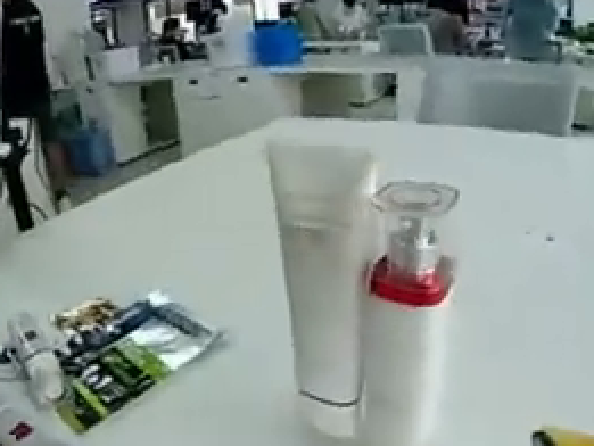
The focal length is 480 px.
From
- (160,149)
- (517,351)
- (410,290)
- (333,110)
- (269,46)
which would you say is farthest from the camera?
(160,149)

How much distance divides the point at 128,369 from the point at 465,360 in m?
0.267

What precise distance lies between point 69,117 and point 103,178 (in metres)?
0.774

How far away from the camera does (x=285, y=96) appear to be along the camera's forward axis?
112.81 inches

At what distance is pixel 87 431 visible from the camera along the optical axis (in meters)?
0.296

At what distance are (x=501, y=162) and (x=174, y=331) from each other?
0.651 m

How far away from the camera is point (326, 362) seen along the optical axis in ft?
0.871

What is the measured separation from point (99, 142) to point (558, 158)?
341.6 cm

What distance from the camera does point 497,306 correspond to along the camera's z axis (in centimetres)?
40.4

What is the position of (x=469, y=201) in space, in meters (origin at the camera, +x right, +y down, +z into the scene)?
(0.241, -0.031, 0.638)

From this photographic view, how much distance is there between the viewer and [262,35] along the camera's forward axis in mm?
2933

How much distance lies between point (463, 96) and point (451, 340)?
0.987 metres

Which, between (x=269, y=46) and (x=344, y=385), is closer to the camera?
(x=344, y=385)

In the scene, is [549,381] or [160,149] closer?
[549,381]

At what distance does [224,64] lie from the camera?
304.8 centimetres

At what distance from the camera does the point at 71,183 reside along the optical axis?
137.49 inches

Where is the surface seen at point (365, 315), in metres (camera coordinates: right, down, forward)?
(0.035, 0.047, 0.239)

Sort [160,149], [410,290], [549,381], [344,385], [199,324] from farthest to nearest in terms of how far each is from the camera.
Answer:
[160,149], [199,324], [549,381], [344,385], [410,290]

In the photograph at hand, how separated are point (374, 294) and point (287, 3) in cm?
566.7

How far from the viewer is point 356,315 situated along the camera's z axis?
248 mm

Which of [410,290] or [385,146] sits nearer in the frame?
[410,290]

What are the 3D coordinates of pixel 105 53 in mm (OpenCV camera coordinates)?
(-1536, -1394, 3509)

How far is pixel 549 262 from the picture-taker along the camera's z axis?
464 mm
